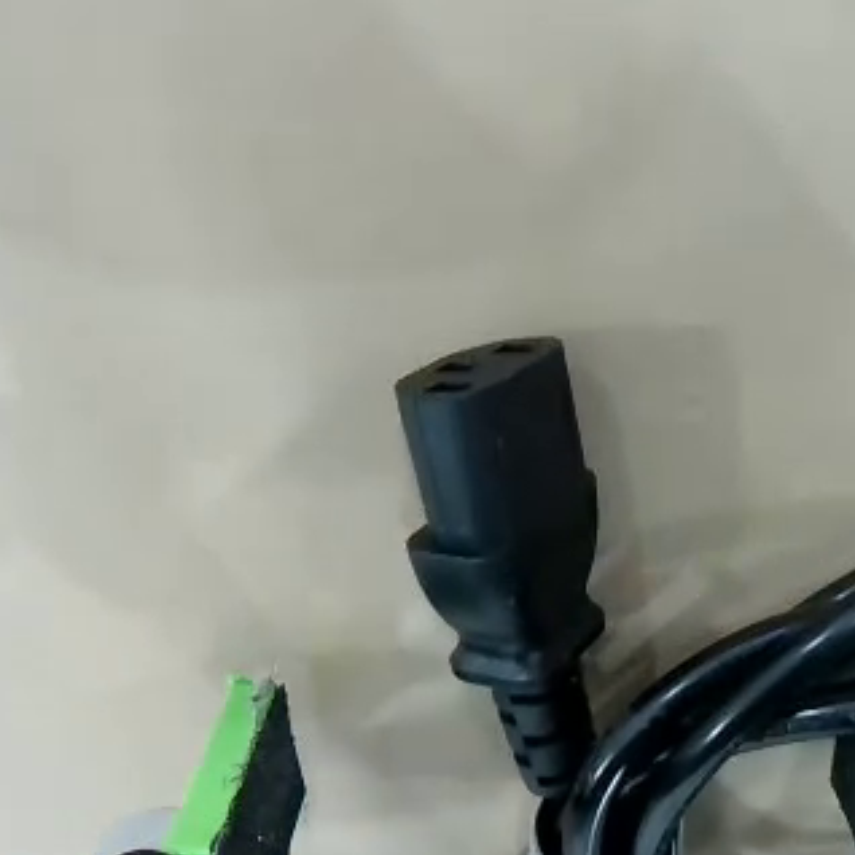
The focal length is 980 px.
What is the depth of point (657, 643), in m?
0.144
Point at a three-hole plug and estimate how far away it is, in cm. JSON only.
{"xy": [496, 487], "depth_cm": 11.1}
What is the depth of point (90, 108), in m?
0.118
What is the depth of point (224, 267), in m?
0.125
